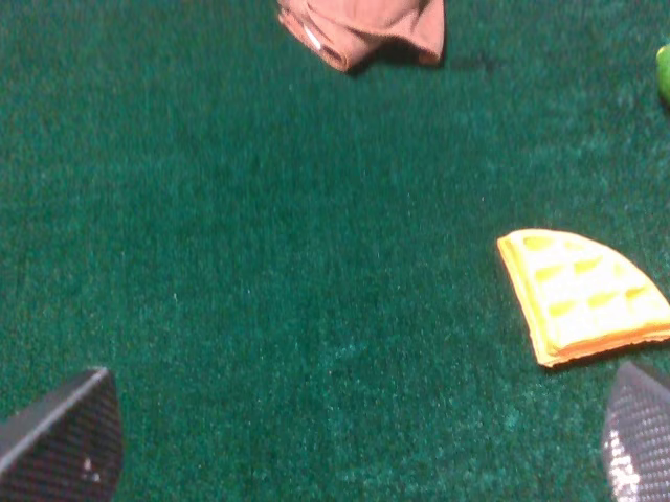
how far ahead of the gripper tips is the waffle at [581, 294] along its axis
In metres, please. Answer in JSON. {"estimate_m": 0.233}
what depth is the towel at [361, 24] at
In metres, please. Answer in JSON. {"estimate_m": 0.467}
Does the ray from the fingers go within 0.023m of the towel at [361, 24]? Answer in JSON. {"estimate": false}
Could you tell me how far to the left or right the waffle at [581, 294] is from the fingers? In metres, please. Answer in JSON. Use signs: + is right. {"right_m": 0.139}
